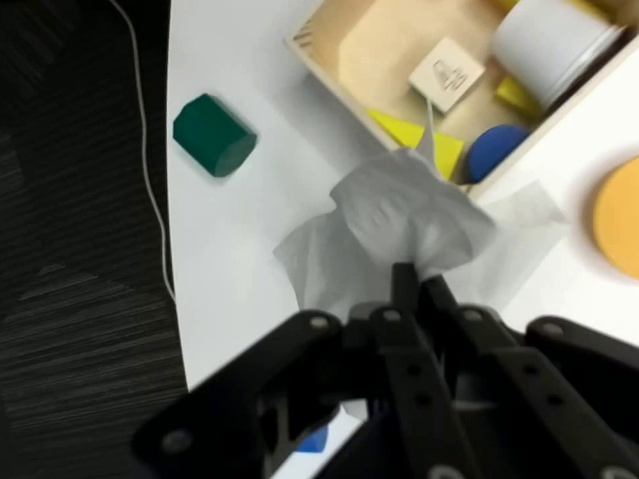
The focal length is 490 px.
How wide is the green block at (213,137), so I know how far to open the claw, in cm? 3.7 cm
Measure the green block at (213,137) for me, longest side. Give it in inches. 2.1 in
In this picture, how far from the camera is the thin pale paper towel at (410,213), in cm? 17.0 cm
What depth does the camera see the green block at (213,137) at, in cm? 29.9 cm
